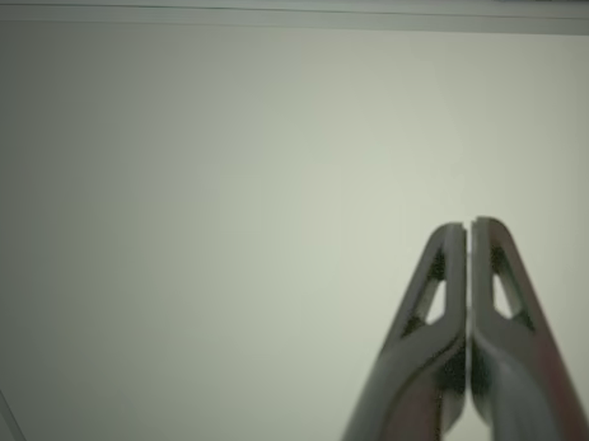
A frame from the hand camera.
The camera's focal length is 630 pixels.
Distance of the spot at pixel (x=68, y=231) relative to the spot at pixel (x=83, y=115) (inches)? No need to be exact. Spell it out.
Seven inches
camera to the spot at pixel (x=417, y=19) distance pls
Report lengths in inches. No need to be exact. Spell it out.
Twenty-six inches
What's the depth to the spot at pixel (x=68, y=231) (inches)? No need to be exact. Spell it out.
Thirty-eight inches
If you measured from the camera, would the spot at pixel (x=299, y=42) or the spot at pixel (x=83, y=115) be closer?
The spot at pixel (x=299, y=42)
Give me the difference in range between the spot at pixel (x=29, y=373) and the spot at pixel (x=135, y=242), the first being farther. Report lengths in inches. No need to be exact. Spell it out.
Eight inches
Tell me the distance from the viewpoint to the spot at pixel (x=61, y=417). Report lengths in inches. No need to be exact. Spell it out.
Forty-seven inches
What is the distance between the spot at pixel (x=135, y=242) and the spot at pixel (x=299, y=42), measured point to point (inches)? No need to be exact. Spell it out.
Fifteen inches
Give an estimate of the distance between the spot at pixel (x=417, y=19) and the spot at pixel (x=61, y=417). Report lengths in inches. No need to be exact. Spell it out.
Thirty-six inches
